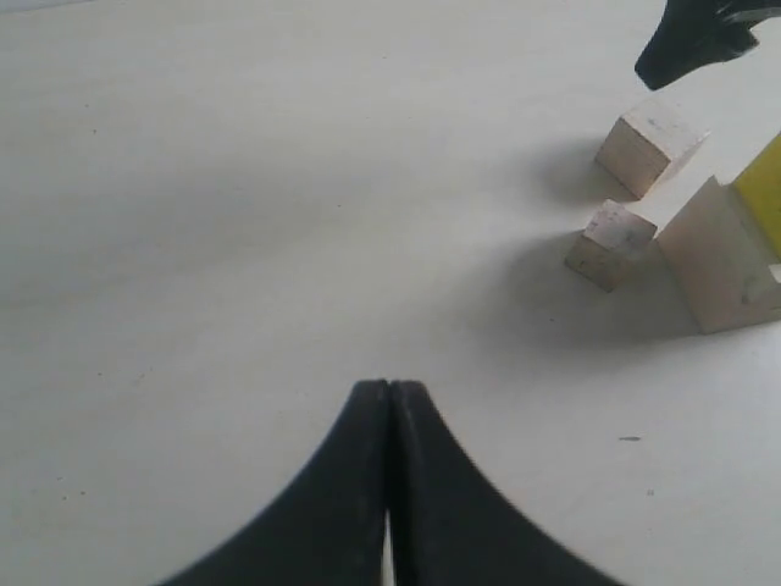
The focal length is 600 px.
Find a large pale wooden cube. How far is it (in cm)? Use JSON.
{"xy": [723, 259], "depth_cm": 38.8}
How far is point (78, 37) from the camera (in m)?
0.51
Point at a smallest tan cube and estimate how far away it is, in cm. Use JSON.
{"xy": [616, 237], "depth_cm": 40.3}
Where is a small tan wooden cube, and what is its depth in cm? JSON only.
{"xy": [649, 145], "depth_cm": 43.5}
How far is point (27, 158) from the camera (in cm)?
44.7
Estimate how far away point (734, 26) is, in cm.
29.4
